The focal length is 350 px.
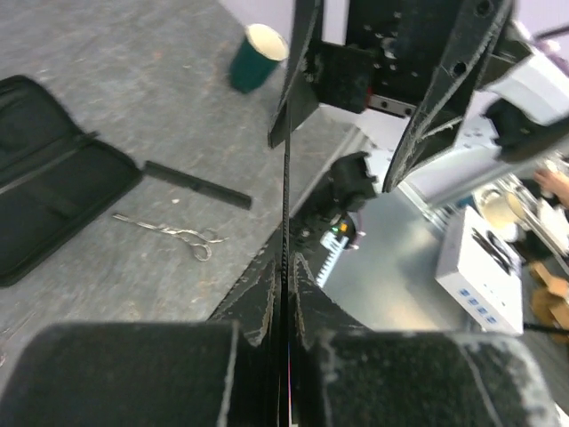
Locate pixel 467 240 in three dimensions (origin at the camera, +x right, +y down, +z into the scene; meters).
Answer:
(0.425, 0.062, 0.829)

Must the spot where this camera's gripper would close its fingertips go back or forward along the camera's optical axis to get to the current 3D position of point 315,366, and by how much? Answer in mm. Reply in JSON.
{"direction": "back", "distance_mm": 111}

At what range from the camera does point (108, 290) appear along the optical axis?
433mm

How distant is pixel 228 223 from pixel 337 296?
0.778ft

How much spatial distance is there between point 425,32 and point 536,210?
1316 mm

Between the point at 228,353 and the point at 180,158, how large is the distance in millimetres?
566

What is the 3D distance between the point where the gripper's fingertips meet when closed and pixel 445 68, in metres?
0.152

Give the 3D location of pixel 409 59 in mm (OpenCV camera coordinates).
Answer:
(84, -109, 242)

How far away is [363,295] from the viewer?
66.9 centimetres

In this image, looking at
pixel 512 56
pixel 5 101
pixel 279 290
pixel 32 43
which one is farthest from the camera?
pixel 32 43

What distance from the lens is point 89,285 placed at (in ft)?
1.390

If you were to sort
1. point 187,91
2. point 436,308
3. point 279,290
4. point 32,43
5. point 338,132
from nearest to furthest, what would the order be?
point 279,290
point 32,43
point 187,91
point 436,308
point 338,132

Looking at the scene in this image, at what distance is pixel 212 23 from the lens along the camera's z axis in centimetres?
74.3

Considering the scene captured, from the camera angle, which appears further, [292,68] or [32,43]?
[32,43]

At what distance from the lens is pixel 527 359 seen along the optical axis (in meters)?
0.033

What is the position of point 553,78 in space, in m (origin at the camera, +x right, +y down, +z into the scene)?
(0.308, -0.158, 0.402)

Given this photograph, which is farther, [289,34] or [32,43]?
[289,34]

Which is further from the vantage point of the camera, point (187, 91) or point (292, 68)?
point (187, 91)

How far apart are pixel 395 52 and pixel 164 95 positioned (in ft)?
1.533

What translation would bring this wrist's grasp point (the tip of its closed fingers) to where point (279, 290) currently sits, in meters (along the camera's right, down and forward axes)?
(-0.001, 0.003, -0.050)

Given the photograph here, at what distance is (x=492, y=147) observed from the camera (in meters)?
0.513

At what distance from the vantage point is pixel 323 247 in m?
0.658

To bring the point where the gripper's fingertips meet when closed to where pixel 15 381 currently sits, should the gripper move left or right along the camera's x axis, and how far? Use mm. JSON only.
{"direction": "left", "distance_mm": 23}

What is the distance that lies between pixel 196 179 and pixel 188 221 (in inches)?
2.99

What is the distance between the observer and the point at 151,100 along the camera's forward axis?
1.902 ft

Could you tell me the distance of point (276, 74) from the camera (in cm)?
79.5

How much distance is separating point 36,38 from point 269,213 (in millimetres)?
442
